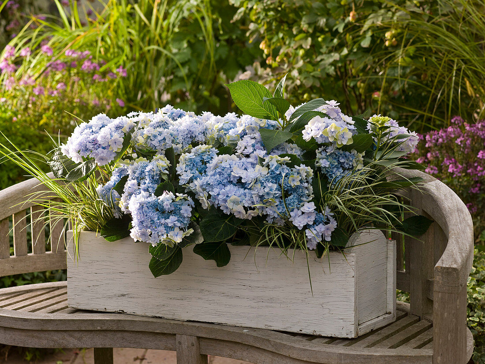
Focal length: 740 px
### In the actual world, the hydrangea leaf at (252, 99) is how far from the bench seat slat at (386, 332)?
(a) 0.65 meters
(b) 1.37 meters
a

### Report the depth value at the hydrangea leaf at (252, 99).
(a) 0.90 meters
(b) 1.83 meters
b

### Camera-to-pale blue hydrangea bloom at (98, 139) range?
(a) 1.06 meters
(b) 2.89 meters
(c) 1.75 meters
c

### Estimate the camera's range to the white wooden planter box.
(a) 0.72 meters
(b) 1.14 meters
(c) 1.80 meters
c

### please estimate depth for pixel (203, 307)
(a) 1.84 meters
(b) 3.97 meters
a

